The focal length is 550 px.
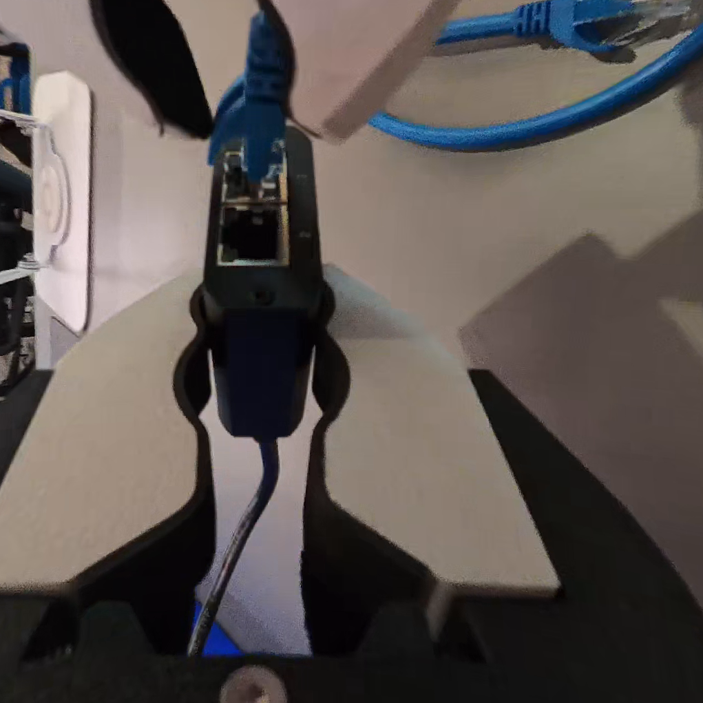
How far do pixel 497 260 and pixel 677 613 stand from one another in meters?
0.131

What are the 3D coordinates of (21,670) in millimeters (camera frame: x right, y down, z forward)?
(-31, 30, 49)

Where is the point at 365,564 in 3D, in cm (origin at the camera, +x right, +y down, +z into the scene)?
(0.1, 2.6, 7.1)

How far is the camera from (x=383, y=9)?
0.061 metres

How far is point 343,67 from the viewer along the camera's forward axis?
0.227 feet

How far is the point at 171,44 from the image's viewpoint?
7.9 cm

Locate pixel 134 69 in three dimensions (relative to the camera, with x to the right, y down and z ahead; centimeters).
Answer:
(-3.1, -4.0, 7.3)

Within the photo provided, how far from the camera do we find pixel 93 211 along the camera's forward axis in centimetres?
43.2

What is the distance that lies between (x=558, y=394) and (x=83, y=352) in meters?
0.139

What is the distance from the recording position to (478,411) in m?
0.090

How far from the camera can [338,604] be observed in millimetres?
253

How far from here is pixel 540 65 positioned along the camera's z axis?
168mm

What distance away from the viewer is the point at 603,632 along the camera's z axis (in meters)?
0.065

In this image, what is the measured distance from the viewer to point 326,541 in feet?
0.240
